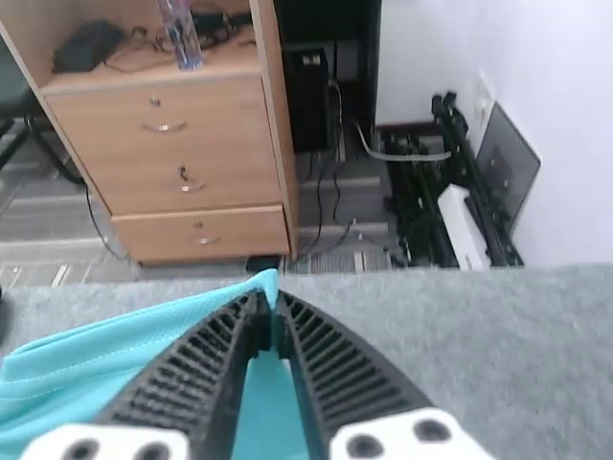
Estimate the distance between the camera and the wooden drawer cabinet at (x=171, y=144). Use a full sentence.
Looking through the camera, the wooden drawer cabinet at (x=171, y=144) is about 97.7 cm away.

the spot at pixel (x=215, y=220) or the spot at pixel (x=527, y=108) nearer to camera
Use a full sentence.
The spot at pixel (x=215, y=220) and the spot at pixel (x=527, y=108) differ in depth, and the closer of them is the spot at pixel (x=527, y=108).

Camera distance of the spot at pixel (x=132, y=232)? Use a full sentence.
Looking through the camera, the spot at pixel (x=132, y=232) is about 117.7 cm away.

Is the distance from the camera to the spot at pixel (x=197, y=150) smaller than the distance from the camera to the spot at pixel (x=600, y=402)? Return a boolean.
false

